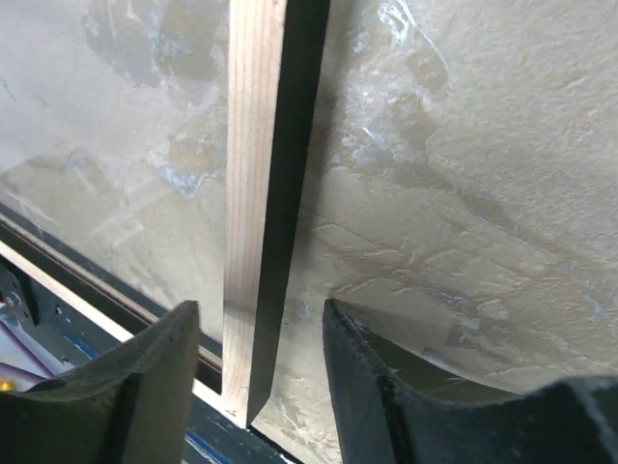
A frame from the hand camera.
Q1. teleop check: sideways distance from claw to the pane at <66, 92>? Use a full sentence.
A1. In the left-right direction, the pane at <66, 92> is displaced from the claw by 8.2 cm to the left.

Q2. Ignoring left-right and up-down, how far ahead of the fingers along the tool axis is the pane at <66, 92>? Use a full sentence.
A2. The axial distance from the jaws to the pane at <66, 92> is 8.3 cm.

